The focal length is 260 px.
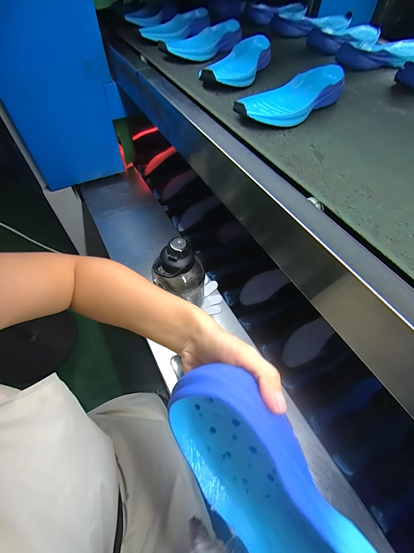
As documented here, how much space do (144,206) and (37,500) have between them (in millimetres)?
845

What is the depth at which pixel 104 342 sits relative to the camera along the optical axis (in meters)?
1.24

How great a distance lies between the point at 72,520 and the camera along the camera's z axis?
0.18 metres

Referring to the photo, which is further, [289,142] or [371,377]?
[371,377]

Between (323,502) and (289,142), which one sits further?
(289,142)

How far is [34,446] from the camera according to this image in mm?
179

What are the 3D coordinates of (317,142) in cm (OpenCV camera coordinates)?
(19.1, -23.2, 45.0)

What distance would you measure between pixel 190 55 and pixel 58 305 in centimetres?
67.8

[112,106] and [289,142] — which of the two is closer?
[289,142]

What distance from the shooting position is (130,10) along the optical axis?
0.74 meters

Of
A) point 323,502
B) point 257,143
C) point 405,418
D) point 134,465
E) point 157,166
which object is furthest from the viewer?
point 157,166

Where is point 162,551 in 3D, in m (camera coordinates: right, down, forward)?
(-0.057, 0.353, 0.334)

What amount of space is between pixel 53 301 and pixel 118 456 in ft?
0.77

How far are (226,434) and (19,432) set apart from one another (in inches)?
5.85

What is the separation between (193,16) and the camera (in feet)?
2.51

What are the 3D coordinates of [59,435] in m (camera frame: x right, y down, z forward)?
(-0.115, 0.125, 0.203)

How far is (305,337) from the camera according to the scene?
2.233ft

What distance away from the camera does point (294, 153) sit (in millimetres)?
427

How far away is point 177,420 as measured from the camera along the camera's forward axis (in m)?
0.21

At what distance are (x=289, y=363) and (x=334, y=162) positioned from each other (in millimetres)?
486

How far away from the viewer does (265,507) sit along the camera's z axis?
206 millimetres

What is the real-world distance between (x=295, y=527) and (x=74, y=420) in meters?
0.20

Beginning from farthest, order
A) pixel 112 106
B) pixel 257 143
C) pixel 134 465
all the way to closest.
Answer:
pixel 112 106 → pixel 257 143 → pixel 134 465
